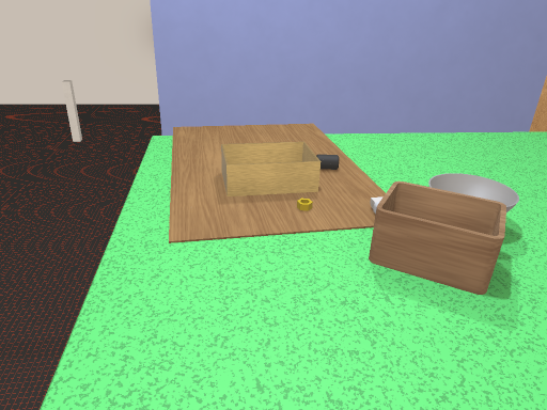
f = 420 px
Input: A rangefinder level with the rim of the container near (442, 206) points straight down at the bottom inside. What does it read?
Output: 62 millimetres
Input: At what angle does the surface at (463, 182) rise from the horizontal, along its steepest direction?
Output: 64 deg
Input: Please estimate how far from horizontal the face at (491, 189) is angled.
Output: 63 deg
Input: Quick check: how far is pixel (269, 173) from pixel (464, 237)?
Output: 290 millimetres
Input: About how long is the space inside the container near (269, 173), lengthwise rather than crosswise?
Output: 135 millimetres
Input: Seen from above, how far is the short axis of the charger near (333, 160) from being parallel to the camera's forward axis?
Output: 2 deg
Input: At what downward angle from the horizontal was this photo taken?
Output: 27 deg
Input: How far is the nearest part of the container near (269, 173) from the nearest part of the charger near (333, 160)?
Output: 7 millimetres
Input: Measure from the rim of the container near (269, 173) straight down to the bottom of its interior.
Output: 47 millimetres
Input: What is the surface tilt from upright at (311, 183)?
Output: 0 deg
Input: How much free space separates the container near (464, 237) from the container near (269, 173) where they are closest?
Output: 133 millimetres
